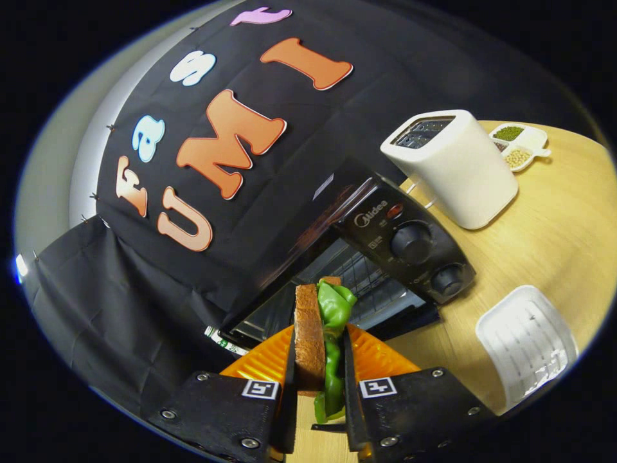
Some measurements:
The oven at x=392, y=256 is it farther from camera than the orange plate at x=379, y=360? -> yes
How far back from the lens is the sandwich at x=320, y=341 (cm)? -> 10.0 cm
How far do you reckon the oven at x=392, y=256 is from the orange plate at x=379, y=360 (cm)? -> 10.0 cm
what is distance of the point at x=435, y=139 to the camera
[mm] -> 194 mm
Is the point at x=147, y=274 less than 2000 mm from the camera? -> yes
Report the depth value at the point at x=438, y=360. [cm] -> 16.6 cm
